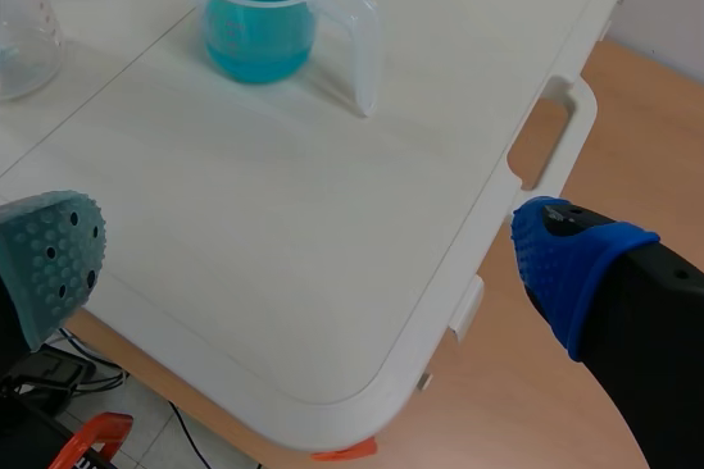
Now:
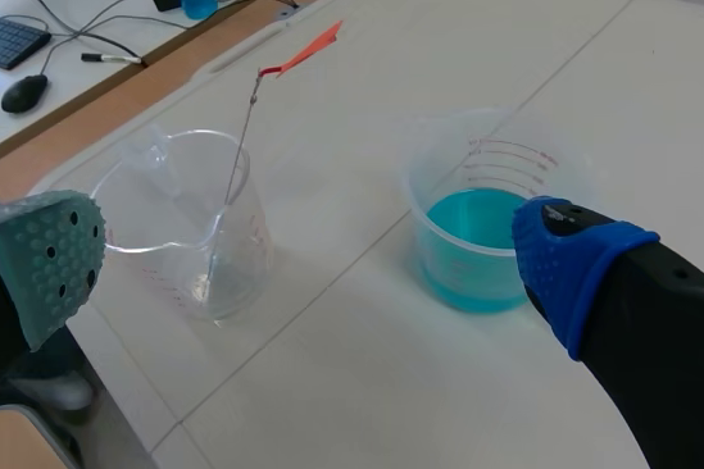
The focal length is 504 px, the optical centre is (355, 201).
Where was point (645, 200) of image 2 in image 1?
[391, 2]
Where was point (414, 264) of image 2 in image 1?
[202, 50]
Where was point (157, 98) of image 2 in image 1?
out of view
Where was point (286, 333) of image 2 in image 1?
[86, 110]
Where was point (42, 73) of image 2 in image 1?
out of view
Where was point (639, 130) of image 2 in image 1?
out of view
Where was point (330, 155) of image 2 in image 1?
out of view
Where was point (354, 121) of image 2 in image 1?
out of view
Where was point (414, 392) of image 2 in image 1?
[206, 145]
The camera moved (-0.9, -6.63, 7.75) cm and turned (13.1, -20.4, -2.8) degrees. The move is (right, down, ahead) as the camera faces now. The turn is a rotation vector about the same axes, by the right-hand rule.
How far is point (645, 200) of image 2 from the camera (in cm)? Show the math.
In image 1: (391, 2)
Lens distortion: small
With the camera's turn undone = (391, 2) rotated by (-13.1, 20.4, 2.8) degrees = (584, 121)
Shift in y = 121 - 200 = -79 px
Pixels from centre = 121 - 201 = -80 px
Depth = (focal length × move down - pixels from centre × move ahead) / shift = (504 × (-6.63) - (-80) × 7.75) / (-79) = (-3341.52 - (-620)) / (-79) = -2721.52 / (-79) = 34.4 cm
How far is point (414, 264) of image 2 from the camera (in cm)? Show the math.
In image 1: (202, 50)
Lens distortion: small
With the camera's turn undone = (202, 50) rotated by (-13.1, 20.4, 2.8) degrees = (393, 171)
Shift in y = 171 - 264 = -93 px
Pixels from centre = 171 - 201 = -30 px
Depth = (focal length × move down - pixels from centre × move ahead) / shift = (504 × (-6.63) - (-30) × 7.75) / (-93) = (-3341.52 - (-232.5)) / (-93) = -3109.02 / (-93) = 33.4 cm
